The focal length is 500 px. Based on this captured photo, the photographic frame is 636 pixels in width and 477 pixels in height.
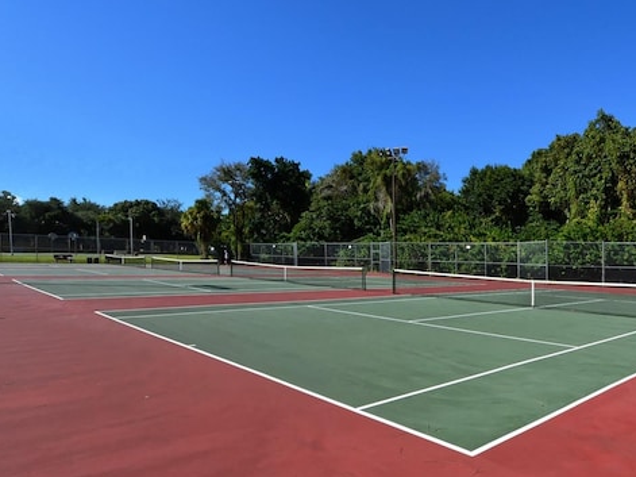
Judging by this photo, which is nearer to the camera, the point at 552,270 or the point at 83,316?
the point at 83,316

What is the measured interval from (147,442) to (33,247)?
86.2 meters

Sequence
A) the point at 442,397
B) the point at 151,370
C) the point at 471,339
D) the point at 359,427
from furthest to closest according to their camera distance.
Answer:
the point at 471,339 → the point at 151,370 → the point at 442,397 → the point at 359,427

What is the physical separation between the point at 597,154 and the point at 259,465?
3776 cm

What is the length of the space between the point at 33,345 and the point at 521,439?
8.90m

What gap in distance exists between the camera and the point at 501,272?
31.7 meters

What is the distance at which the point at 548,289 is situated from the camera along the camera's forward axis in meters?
25.1

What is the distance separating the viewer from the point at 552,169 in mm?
42828

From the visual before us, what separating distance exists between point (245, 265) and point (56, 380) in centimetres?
4607

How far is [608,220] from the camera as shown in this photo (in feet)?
112

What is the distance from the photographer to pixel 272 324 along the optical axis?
12737 mm

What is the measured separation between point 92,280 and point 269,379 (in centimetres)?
2497

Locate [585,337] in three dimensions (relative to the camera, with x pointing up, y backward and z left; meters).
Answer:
(-2.19, -10.57, -5.92)

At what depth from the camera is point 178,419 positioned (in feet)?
18.3

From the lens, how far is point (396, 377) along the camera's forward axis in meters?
7.25

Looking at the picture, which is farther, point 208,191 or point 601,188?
point 208,191

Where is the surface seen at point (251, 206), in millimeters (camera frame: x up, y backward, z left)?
(3901, -61275, 7846)

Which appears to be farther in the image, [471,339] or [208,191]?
[208,191]

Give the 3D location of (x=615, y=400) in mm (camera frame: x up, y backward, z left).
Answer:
(-2050, -6000, -3755)

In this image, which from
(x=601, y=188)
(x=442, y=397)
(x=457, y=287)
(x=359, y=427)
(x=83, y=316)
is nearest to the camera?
(x=359, y=427)

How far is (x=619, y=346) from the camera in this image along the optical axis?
948 cm

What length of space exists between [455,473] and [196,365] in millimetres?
5076

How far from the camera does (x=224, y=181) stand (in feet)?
208
